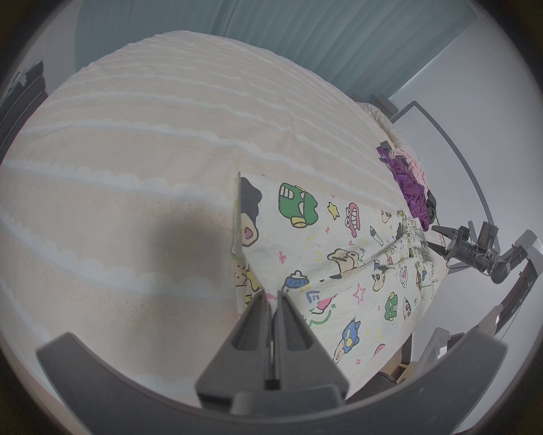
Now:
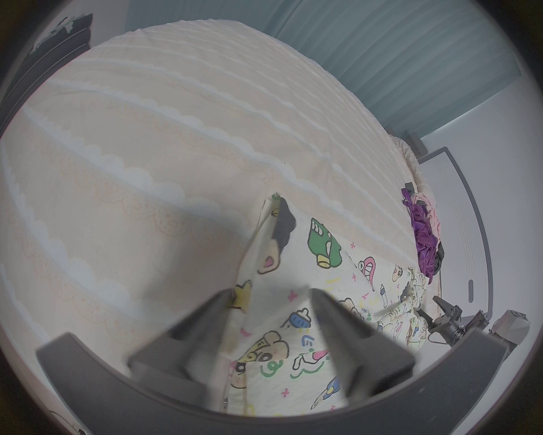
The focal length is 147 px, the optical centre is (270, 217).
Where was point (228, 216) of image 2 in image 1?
[207, 192]
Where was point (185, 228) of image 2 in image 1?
[173, 209]
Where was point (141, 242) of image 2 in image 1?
[139, 228]
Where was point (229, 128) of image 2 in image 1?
[194, 125]
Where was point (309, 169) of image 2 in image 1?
[274, 143]
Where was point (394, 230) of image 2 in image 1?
[375, 184]
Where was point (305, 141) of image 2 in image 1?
[265, 121]
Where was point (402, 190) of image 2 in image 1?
[378, 149]
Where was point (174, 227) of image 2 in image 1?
[164, 210]
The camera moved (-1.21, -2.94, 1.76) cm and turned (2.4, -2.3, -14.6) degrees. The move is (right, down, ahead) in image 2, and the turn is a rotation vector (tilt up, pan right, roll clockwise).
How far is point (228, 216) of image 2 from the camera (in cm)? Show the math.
In image 1: (207, 192)
Lens distortion: small
Corrected for the turn = (207, 192) rotated by (-2.4, 2.3, 14.6) degrees = (222, 185)
Parallax in y = 185 - 216 = -31 px
Pixels from centre = 185 - 217 = -32 px
Depth = (focal length × move down - pixels from centre × move ahead) / parallax = (147 × (-2.94) - (-32) × 1.76) / (-31) = (-432.18 - (-56.32)) / (-31) = -375.86 / (-31) = 12.1 cm
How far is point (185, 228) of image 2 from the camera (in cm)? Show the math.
In image 1: (173, 209)
Lens distortion: too large to triangulate
Estimated depth ≈ 9.3 cm
